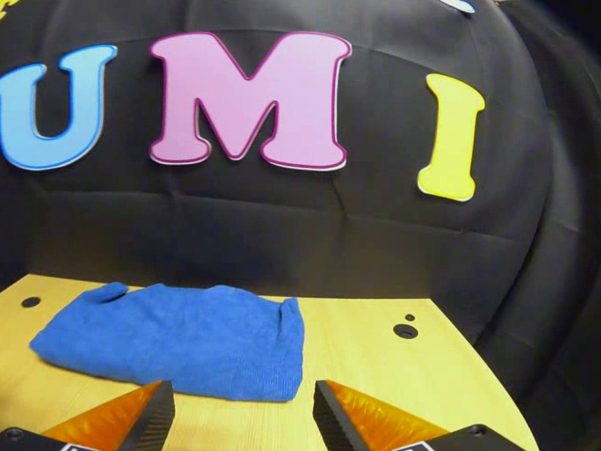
Question: I need the actual distance from pixel (198,278) to pixel (294,197), not the on-screen one. Round it.
Answer: 0.28m

Question: Which one is deeper in the image, pixel (109,201) or pixel (198,278)?
Answer: pixel (198,278)

Question: Please report the distance between the lens and pixel (114,221). Round it.
Answer: 0.52m

Question: How far back from the lens is pixel (294,197)? Round it.
Answer: 0.54m

Question: Tell me the distance from the camera to pixel (37,283). Round it.
Answer: 0.50m

Question: pixel (146,290) or pixel (134,324) nearer to camera
Answer: pixel (134,324)

